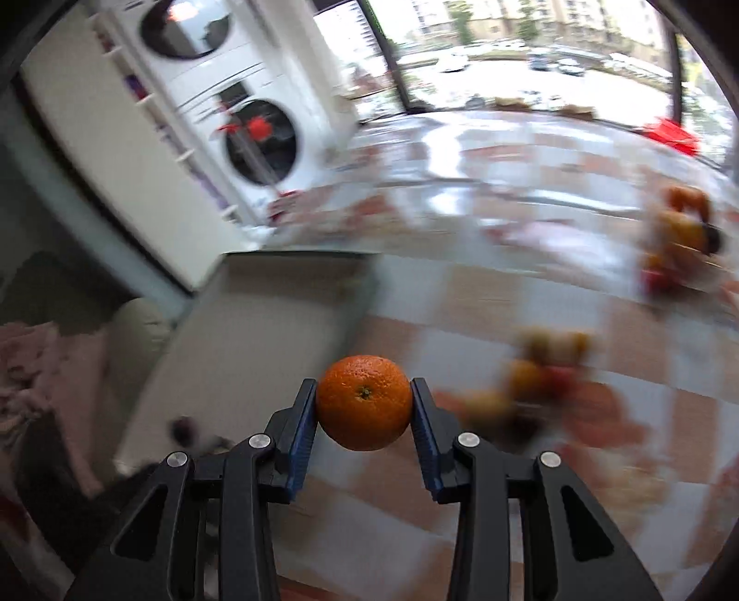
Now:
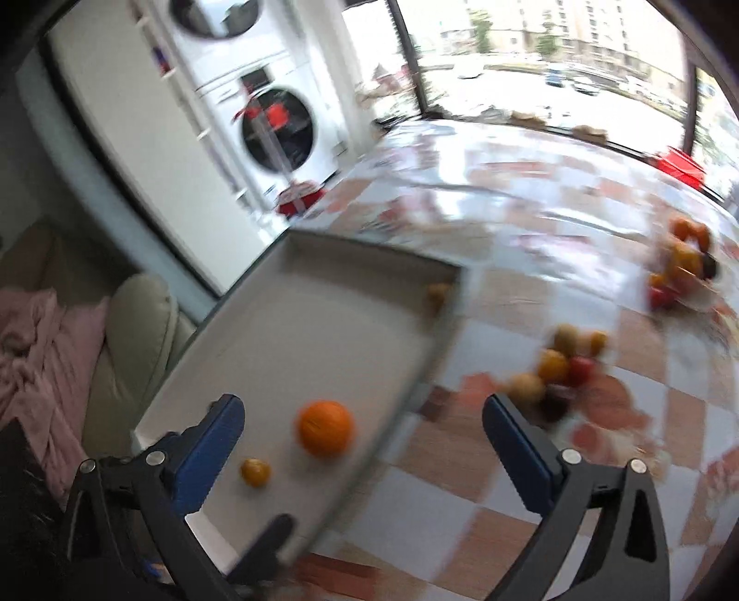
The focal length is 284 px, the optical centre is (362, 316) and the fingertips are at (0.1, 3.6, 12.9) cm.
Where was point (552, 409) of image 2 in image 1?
[522, 429]
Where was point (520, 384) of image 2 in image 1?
[482, 402]
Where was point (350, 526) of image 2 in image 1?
[305, 549]
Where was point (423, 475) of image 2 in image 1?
[374, 501]
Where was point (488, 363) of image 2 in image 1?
[447, 377]
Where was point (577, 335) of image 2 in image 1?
[551, 338]
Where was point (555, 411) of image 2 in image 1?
[526, 431]
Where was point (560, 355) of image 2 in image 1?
[531, 364]
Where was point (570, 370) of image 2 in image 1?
[545, 380]
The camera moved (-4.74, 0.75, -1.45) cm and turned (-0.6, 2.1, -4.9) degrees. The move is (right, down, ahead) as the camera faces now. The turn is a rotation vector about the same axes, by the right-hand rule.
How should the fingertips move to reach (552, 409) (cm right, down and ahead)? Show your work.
Match in image 1: (522, 429)
Lens distortion: too large to triangulate
Depth by eye: about 15.0 cm
Right of the camera: about 12.6 cm
Down from the camera: about 6.2 cm
Offset = (right, down, depth) - fingertips = (12.6, 6.2, 15.0) - (0.1, 3.6, 12.9) = (12.5, 2.6, 2.1) cm
Between the fingers? no
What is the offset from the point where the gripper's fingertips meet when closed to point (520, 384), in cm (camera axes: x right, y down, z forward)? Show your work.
Match in image 1: (482, 402)
Lens distortion: too large to triangulate
Depth by eye: about 15.8 cm
Right of the camera: about 10.1 cm
Down from the camera: about 4.4 cm
Offset = (right, down, depth) - fingertips = (10.1, 4.4, 15.8) - (0.1, 3.6, 12.9) = (10.0, 0.8, 2.9) cm
Between the fingers? no
